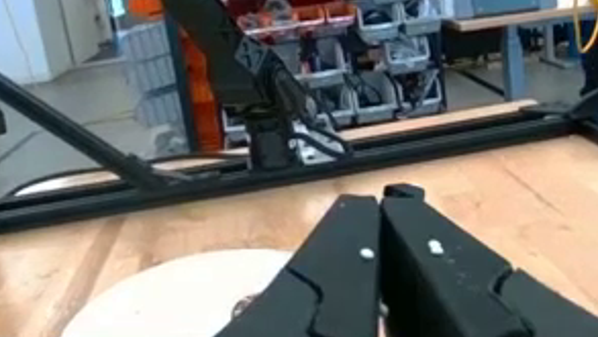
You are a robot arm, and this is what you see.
Question: How far does the camera sit from the point at 241,117 (m)? Just the number.
Answer: 0.75

Question: Which object has the greater depth, the point at 396,99 or the point at 443,315?
Answer: point at 396,99

Question: What's nearer the camera in this picture, the point at 374,229 or the point at 345,66?
Answer: point at 374,229

Question: Which one is closer up, the point at 407,207 or the point at 505,39?
Answer: point at 407,207

